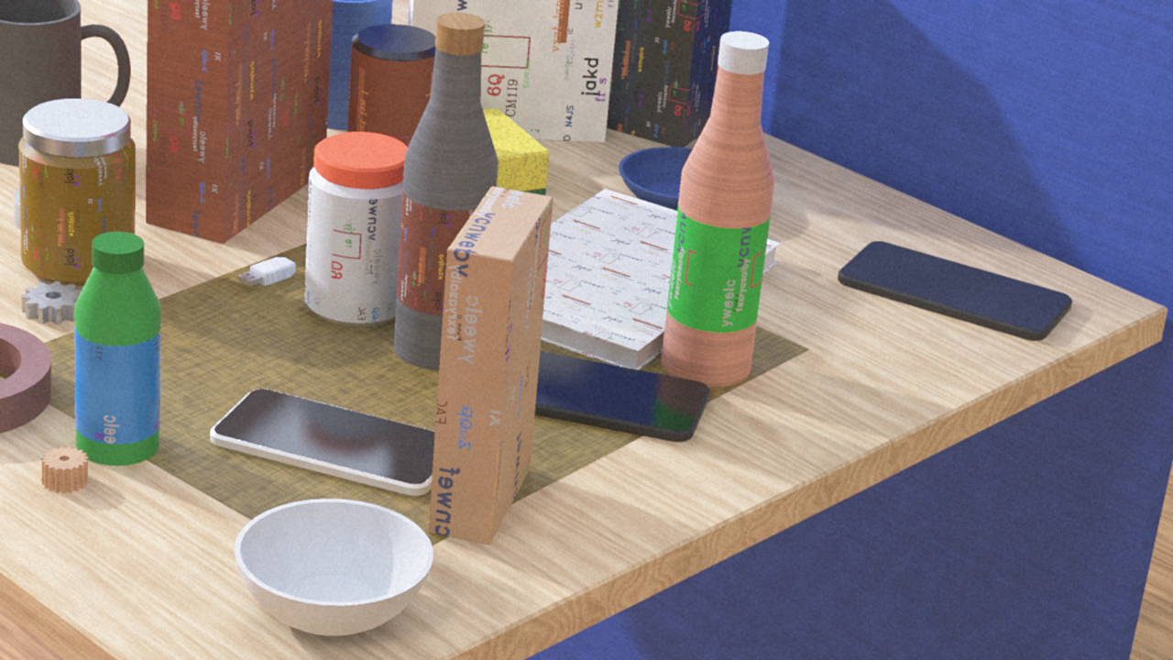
Compute the depth of the plug seen at (268, 272) in camera coordinates. (in cm)
175 cm
depth from camera for the phone seen at (619, 398)
(in cm)
164 cm
Does the gear seen at (64, 470) appear closer to the camera than the spot at pixel (570, 92) in this picture? Return a boolean.
true
